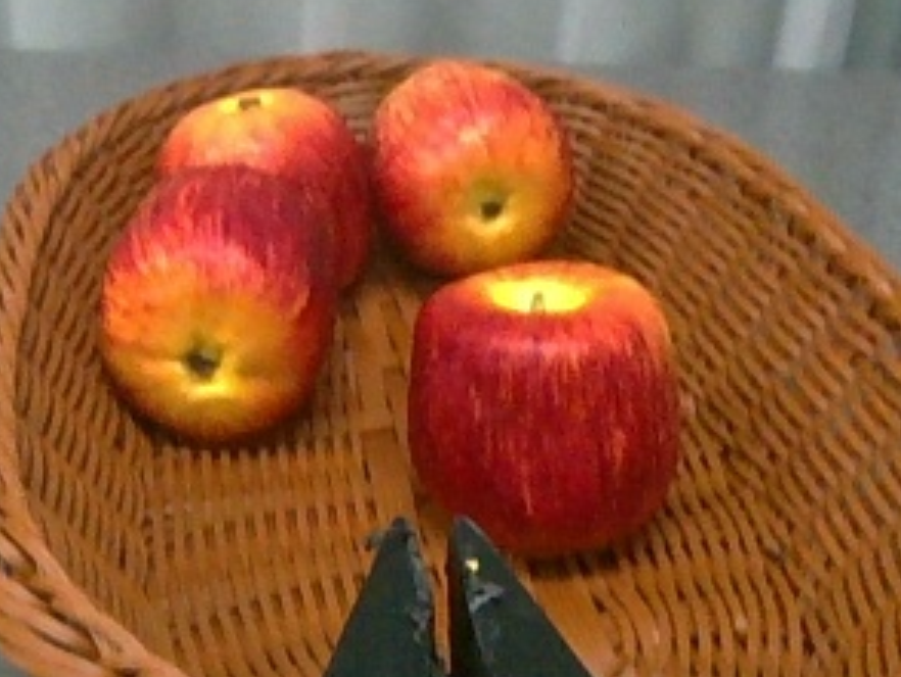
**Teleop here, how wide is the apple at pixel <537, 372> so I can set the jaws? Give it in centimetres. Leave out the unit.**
6.2

